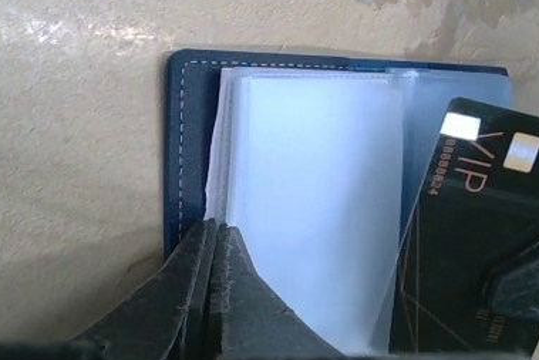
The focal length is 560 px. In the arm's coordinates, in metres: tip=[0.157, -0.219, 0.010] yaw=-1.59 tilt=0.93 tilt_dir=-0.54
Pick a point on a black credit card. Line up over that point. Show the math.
Black credit card: at (477, 227)
Going straight down, the gripper lands at: (202, 232)
Offset right in the picture ≈ 0.082 m
Offset up in the picture ≈ -0.002 m
Picture right, in the arm's axes = (cos(yaw), sin(yaw)) = (cos(-1.59), sin(-1.59)) = (-0.019, -1.000)
Picture up, in the arm's axes = (-sin(yaw), cos(yaw)) = (1.000, -0.019)
Move = offset right · picture right + offset up · picture up = 0.082 · (-0.019, -1.000) + (-0.002) · (1.000, -0.019) = (-0.004, -0.082) m
New position = tip + move = (0.157, -0.219) + (-0.004, -0.082) = (0.153, -0.301) m
Length of the move = √((-0.004)² + (-0.082)²) = 0.082 m
Lined up to begin with (within 0.02 m)? 0.082 ≥ 0.02, so no
